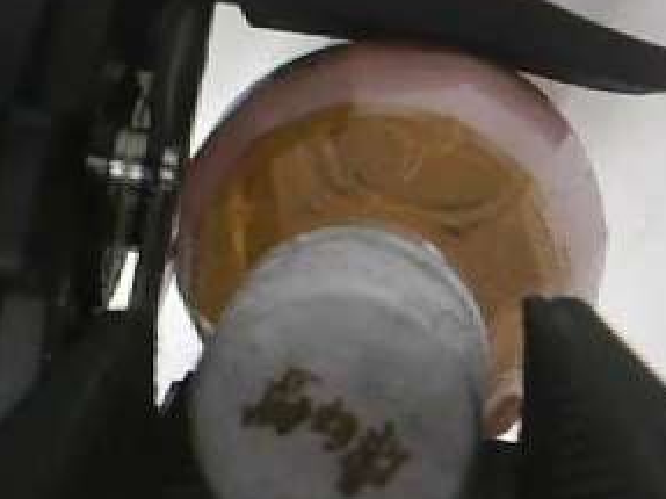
Estimate the camera's range to the cap located at [337, 430]. In centimetres, please. Tell me briefly. It's 10.7 centimetres away.
Estimate the camera's range to the point at [618, 414]. In centimetres, please. Tell me briefly. It's 9.4 centimetres away.
Estimate the camera's range to the point at [423, 182]. In centimetres, please. Tell me briefly. It's 14.1 centimetres away.
Estimate the camera's range to the point at [418, 179]. In centimetres, please. Tell me briefly. It's 14.1 centimetres away.
Estimate the camera's range to the point at [493, 254]. In centimetres, please. Tell me briefly. It's 14.3 centimetres away.
Estimate the camera's range to the point at [8, 495]. In centimetres, please. Tell me briefly. It's 8.4 centimetres away.
Is the point at [532, 349] more distant from the camera than 7 centimetres? Yes or no? Yes
What's the distance to the point at [650, 268] from the camera position (centimetres)? Tell me briefly. Maybe 32.4 centimetres.
